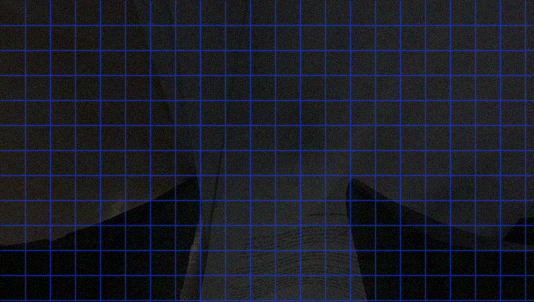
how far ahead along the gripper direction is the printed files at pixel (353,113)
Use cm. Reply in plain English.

In the pointing direction, the distance still to close between the jaws and the printed files at pixel (353,113) is 3.7 cm.

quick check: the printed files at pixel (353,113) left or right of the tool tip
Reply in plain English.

Relative to the end effector, the printed files at pixel (353,113) falls on the right.

